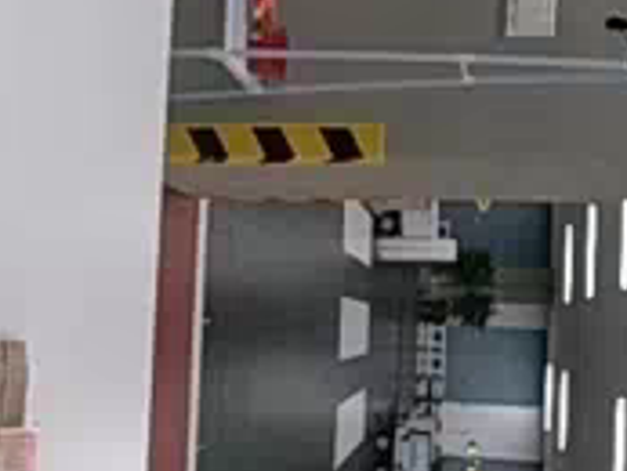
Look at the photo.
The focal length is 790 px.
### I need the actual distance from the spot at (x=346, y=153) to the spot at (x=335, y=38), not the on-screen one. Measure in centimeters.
31.3 centimeters.

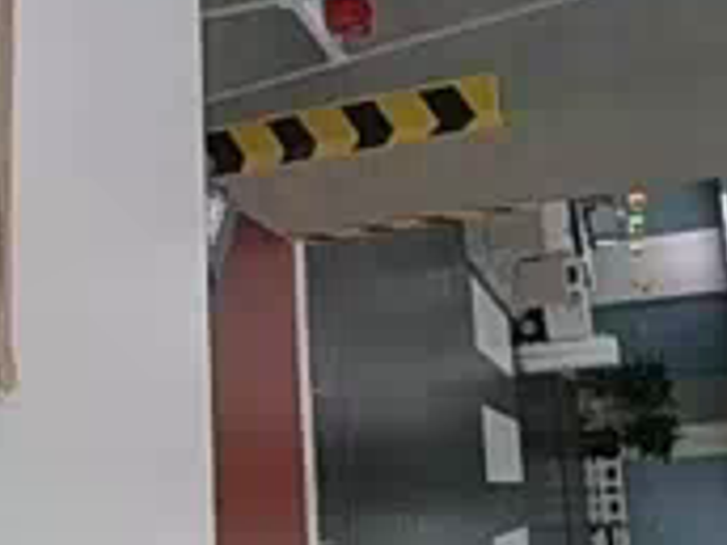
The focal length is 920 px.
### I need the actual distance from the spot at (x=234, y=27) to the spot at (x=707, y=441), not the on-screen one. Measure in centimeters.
1245.5 centimeters.

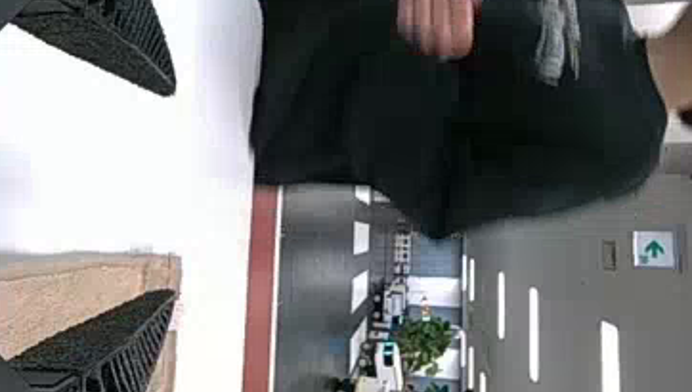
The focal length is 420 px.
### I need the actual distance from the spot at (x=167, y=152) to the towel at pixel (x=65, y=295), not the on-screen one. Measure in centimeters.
16.2 centimeters.

